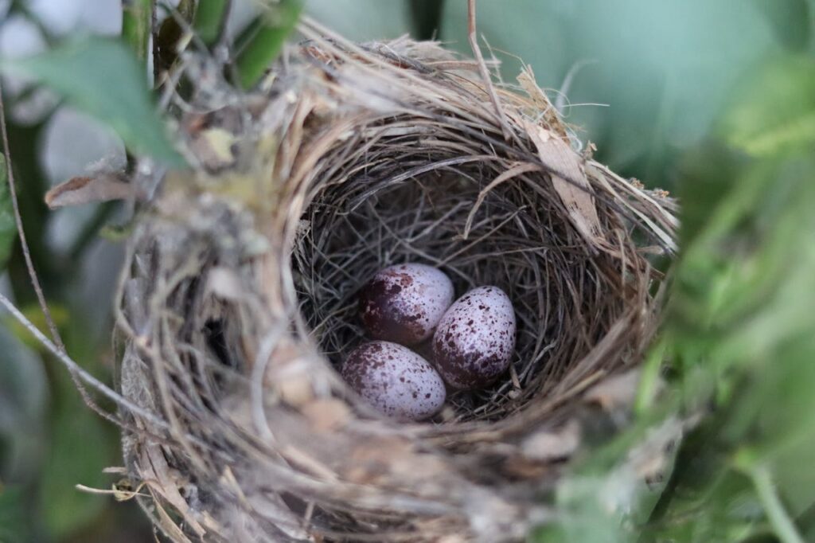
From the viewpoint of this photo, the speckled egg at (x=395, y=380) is 6.1 in away.
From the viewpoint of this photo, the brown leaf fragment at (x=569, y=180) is 5.5 in away.
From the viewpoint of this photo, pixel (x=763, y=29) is 5.5 in away.
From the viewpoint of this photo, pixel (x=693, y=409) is 4.3 in away.
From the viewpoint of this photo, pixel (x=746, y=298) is 3.8 in away.
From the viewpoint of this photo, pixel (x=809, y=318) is 3.6 in away.
